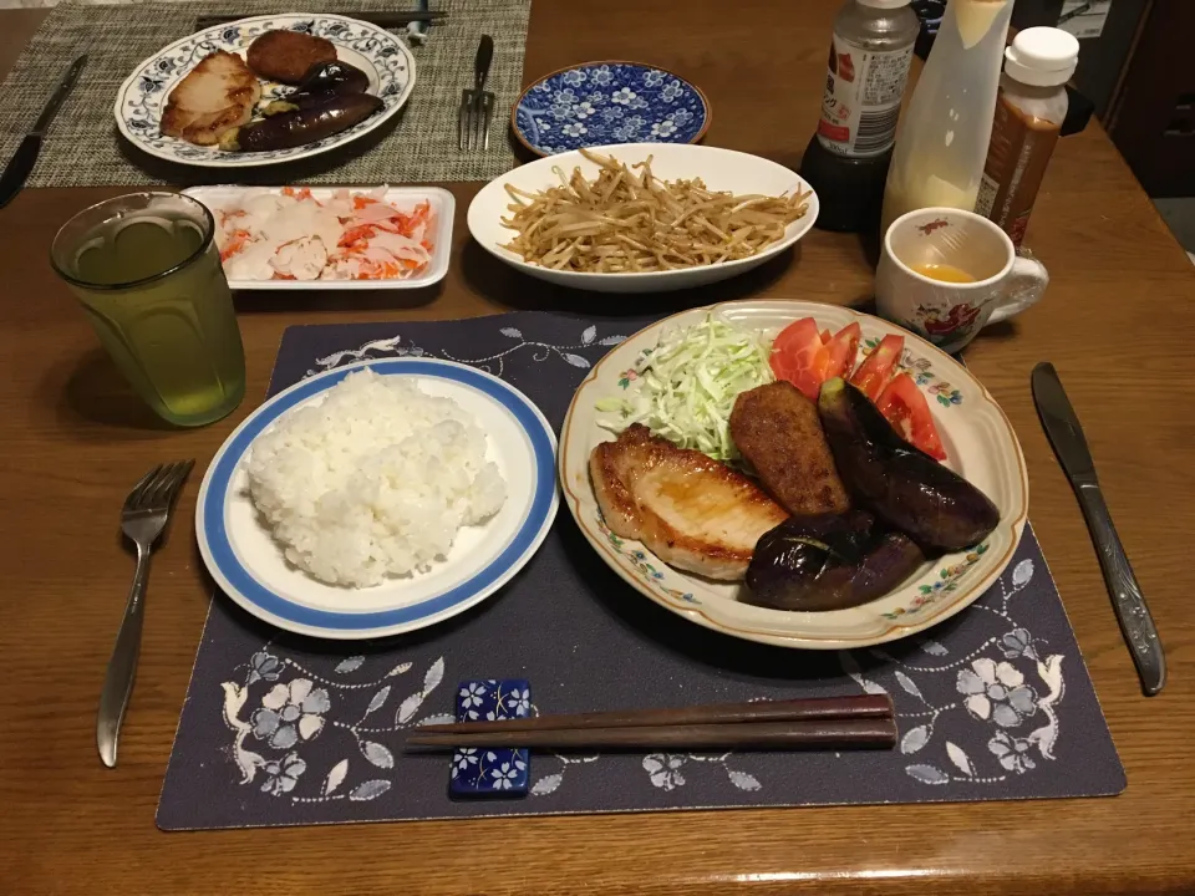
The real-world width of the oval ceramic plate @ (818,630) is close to 23.4 cm.
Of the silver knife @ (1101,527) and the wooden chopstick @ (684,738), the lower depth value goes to the wooden chopstick.
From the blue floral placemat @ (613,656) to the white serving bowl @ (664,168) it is 39.3 cm.
